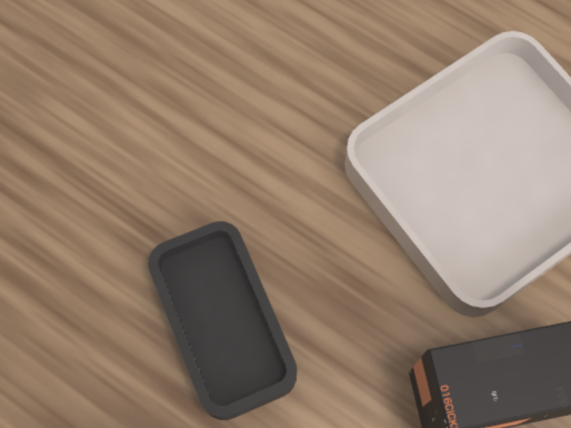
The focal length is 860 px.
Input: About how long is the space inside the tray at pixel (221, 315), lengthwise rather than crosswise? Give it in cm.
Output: 6.2
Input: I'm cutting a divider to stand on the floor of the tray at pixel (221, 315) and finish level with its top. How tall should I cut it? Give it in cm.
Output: 0.8
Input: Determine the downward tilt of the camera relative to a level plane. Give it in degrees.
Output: 70
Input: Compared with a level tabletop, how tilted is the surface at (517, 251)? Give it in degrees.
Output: 0
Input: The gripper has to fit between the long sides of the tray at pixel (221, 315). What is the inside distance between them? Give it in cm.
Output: 2.9
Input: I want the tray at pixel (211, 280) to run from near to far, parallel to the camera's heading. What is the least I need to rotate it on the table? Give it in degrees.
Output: 22
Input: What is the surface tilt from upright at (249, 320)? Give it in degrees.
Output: 90
